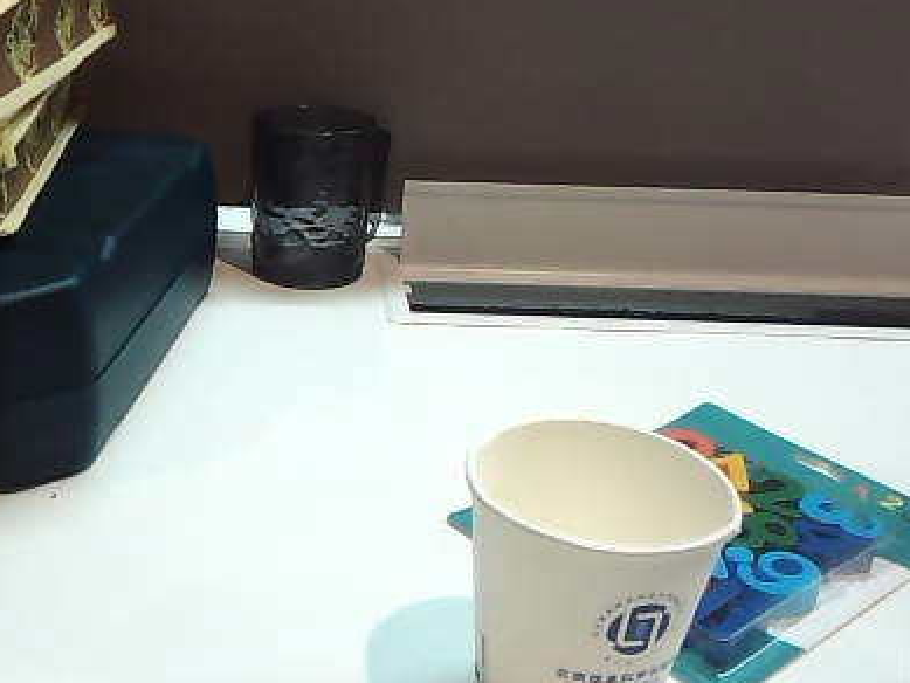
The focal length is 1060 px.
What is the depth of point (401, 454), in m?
0.48
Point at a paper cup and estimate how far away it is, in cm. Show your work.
Location: (597, 588)
Edges: (474, 597), (708, 586)
Size in pixels = √((708 - 474)² + (597 - 586)²) = 234 px
Actual size ≈ 6.4 cm
Distance from the camera = focal length × actual size / size in pixels = 1060 × 6.4 / 234 = 29.0 cm
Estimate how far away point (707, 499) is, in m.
0.31
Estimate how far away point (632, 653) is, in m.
0.29
